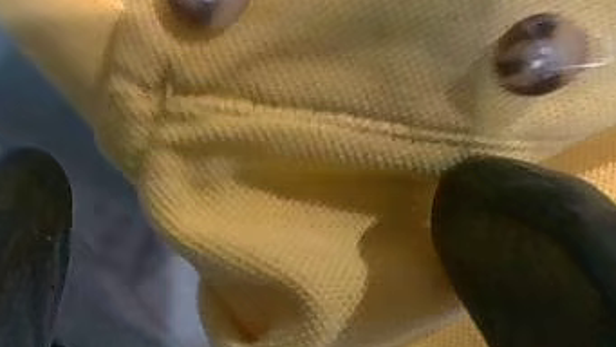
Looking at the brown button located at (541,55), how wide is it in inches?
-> 0.5 inches
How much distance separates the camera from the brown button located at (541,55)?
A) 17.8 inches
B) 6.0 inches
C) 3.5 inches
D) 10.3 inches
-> C
